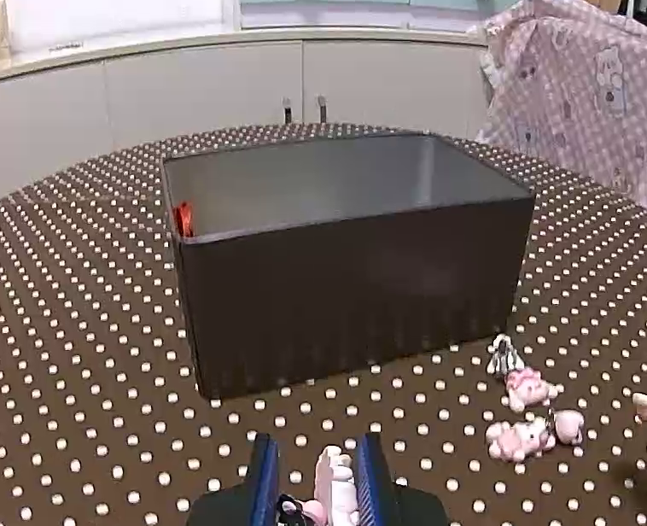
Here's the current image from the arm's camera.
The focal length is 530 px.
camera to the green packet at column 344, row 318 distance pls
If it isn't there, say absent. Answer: absent
Give the depth of the brown polka-dot tablecloth at column 15, row 388 relative to the camera. If it isn't there, say absent. Answer: 0.188 m.
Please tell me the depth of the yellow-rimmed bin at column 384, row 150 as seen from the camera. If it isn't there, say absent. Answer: absent
